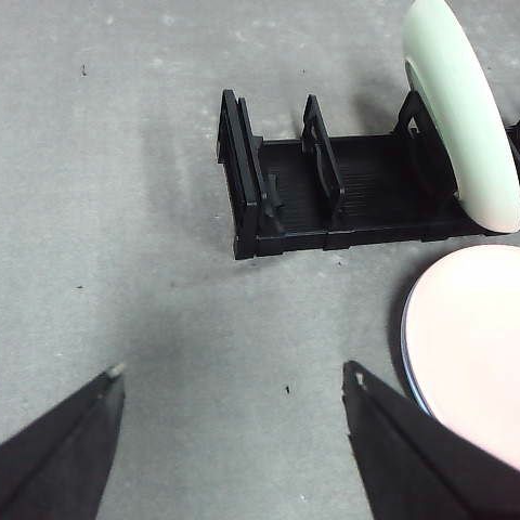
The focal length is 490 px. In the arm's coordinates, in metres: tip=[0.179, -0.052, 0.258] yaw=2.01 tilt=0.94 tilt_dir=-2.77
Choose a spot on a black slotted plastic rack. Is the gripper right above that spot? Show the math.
Black slotted plastic rack: at (317, 190)
Spot straight below the gripper: (205, 505)
Gap right in the image ≈ 0.091 m
Gap up in the image ≈ 0.249 m
Image right, in the arm's axes = (cos(yaw), sin(yaw)) = (cos(2.01), sin(2.01)) = (-0.425, 0.905)
Image up, in the arm's axes = (-sin(yaw), cos(yaw)) = (-0.905, -0.425)
Move = gap right × image right + gap up × image up = 0.091 × (-0.425, 0.905) + 0.249 × (-0.905, -0.425) = (-0.264, -0.023) m
Target = tip + move = (0.179, -0.052) + (-0.264, -0.023) = (-0.085, -0.075) m
Distance to move = √((-0.264)² + (-0.023)²) = 0.265 m
Lined up (within 0.02 m)? 0.265 ≥ 0.02, so no
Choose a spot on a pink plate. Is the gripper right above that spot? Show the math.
Pink plate: at (489, 325)
Spot straight below the gripper: (205, 505)
Gap right in the image ≈ 0.226 m
Gap up in the image ≈ 0.131 m
Image right, in the arm's axes = (cos(yaw), sin(yaw)) = (cos(2.01), sin(2.01)) = (-0.425, 0.905)
Image up, in the arm's axes = (-sin(yaw), cos(yaw)) = (-0.905, -0.425)
Move = gap right × image right + gap up × image up = 0.226 × (-0.425, 0.905) + 0.131 × (-0.905, -0.425) = (-0.215, 0.149) m
Target = tip + move = (0.179, -0.052) + (-0.215, 0.149) = (-0.036, 0.097) m
Distance to move = √((-0.215)² + 0.149²) = 0.262 m
Lined up (within 0.02 m)? 0.262 ≥ 0.02, so no
